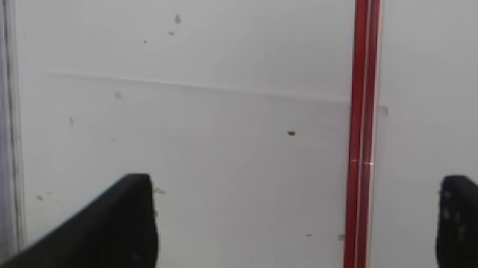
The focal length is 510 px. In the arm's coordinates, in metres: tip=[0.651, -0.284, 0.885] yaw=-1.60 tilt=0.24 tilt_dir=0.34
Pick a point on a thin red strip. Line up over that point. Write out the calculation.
Thin red strip: pixel (369, 89)
Going straight down, the gripper lands at: (317, 107)
Gap right in the picture ≈ 0.023 m
Gap up in the picture ≈ 0.009 m
Picture right, in the arm's axes = (cos(yaw), sin(yaw)) = (cos(-1.60), sin(-1.60)) = (-0.029, -1.000)
Picture up, in the arm's axes = (-sin(yaw), cos(yaw)) = (1.000, -0.029)
Move = gap right · picture right + gap up · picture up = 0.023 · (-0.029, -1.000) + 0.009 · (1.000, -0.029) = (0.008, -0.023) m
Goal = tip + move = (0.651, -0.284) + (0.008, -0.023) = (0.659, -0.307) m
Length of the move = √(0.008² + (-0.023)²) = 0.024 m
Lined up to begin with (within 0.02 m)? 0.024 ≥ 0.02, so no
